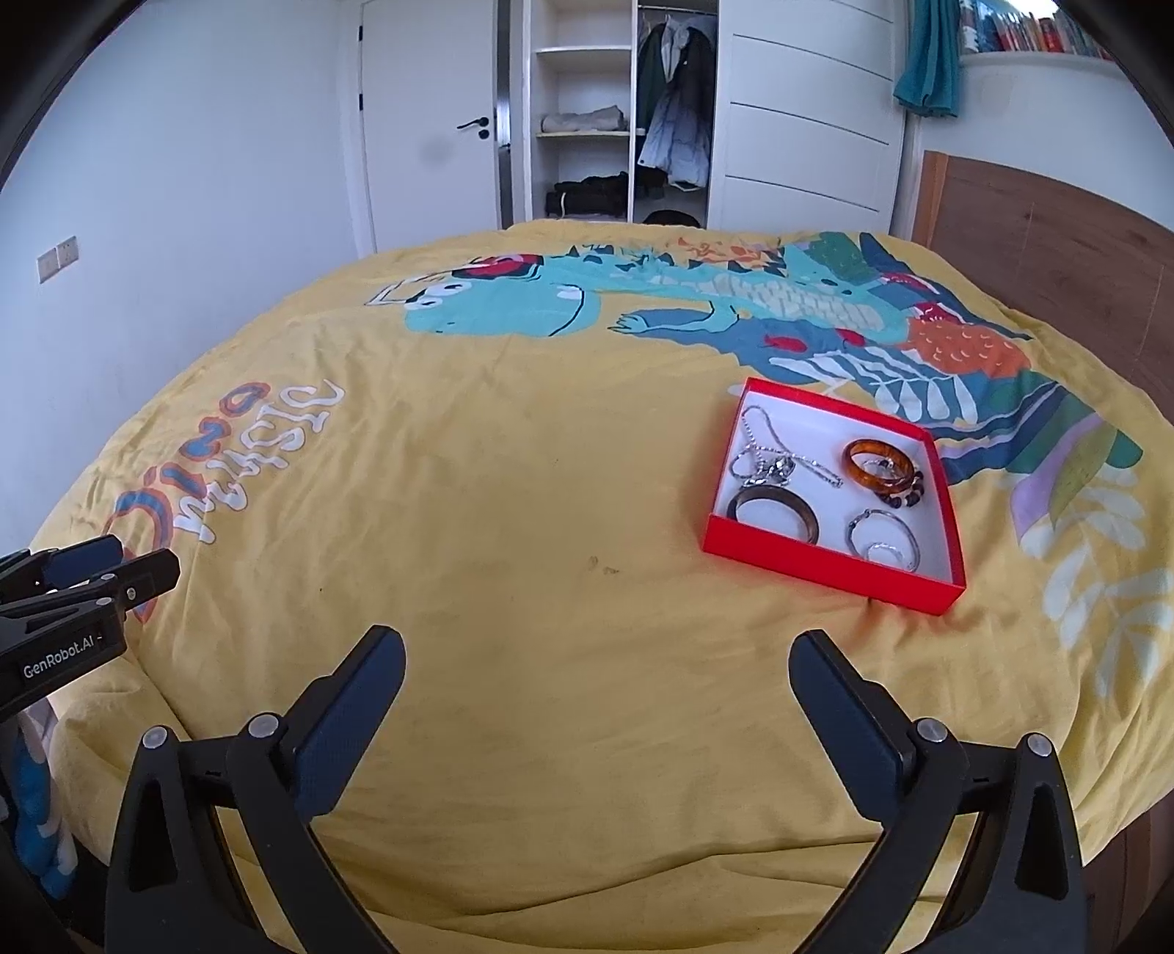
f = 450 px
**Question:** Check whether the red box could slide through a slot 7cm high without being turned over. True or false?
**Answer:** true

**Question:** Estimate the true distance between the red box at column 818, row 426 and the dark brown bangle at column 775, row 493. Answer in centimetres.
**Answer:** approx. 12.6cm

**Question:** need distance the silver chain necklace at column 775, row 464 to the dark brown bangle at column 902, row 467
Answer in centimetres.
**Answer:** approx. 13.9cm

